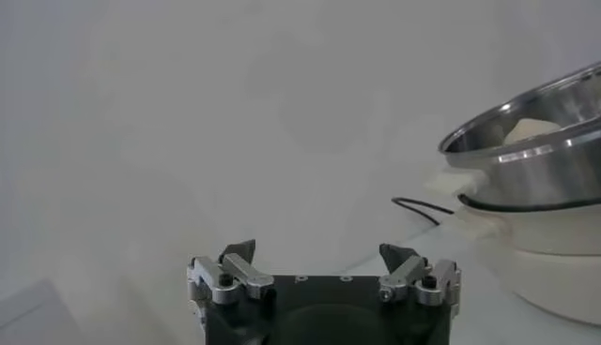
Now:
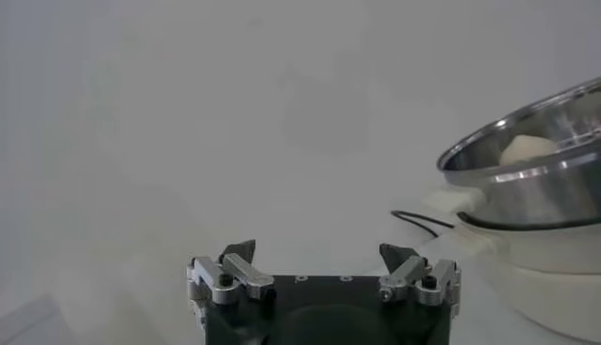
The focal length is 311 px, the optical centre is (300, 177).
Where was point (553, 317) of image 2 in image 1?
[554, 300]
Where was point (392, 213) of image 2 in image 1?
[392, 200]
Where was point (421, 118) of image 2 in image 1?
[423, 105]
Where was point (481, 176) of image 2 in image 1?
[484, 157]
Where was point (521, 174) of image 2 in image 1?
[525, 154]
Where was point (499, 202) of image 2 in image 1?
[501, 184]
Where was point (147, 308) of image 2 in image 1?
[148, 294]
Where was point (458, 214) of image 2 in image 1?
[459, 197]
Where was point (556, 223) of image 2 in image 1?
[560, 204]
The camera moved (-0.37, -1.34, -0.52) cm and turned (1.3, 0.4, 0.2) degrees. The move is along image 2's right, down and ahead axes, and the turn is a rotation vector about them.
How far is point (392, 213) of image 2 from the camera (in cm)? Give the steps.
Same point in image 1: (392, 200)
Lens distortion: small
Without the rotation = (392, 200) rotated by (-1.3, -0.4, -0.2) degrees = (390, 207)
Shift in y = 207 - 213 = -6 px, too small to triangulate
Depth by eye ~ 69.7 cm
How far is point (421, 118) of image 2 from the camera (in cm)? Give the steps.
Same point in image 1: (423, 105)
Lens distortion: small
Without the rotation = (423, 105) rotated by (-1.3, -0.4, -0.2) degrees = (420, 112)
Shift in y = 112 - 118 = -6 px, too small to triangulate
Depth by eye ~ 69.0 cm
